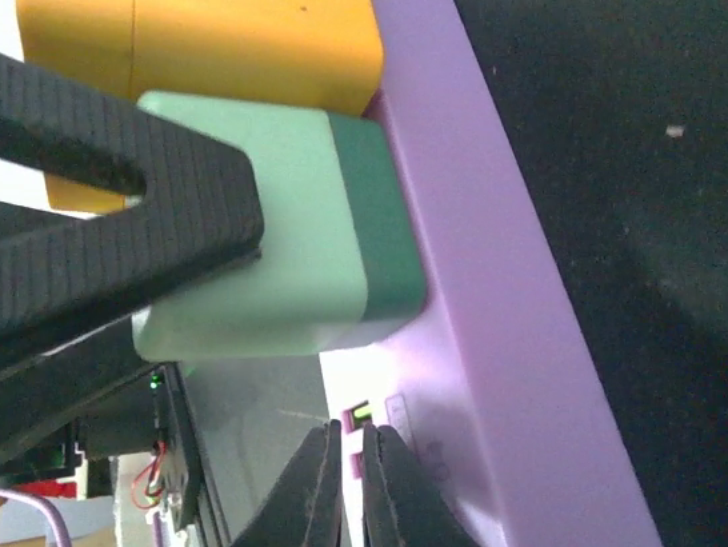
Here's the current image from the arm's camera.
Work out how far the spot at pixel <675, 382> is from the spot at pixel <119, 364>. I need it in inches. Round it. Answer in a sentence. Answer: As the crow flies, the spot at pixel <675, 382> to the spot at pixel <119, 364> is 4 inches.
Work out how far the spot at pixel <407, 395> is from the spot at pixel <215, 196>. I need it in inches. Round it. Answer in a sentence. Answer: As the crow flies, the spot at pixel <407, 395> to the spot at pixel <215, 196> is 2 inches.
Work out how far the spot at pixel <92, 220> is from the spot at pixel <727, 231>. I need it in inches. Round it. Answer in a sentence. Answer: As the crow flies, the spot at pixel <92, 220> to the spot at pixel <727, 231> is 3 inches.
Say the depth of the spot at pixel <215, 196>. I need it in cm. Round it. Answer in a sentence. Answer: From the lens, the spot at pixel <215, 196> is about 7 centimetres away.
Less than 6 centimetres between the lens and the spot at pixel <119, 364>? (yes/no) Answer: No
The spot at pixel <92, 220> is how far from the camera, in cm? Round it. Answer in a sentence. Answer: From the viewpoint of this photo, the spot at pixel <92, 220> is 6 centimetres away.
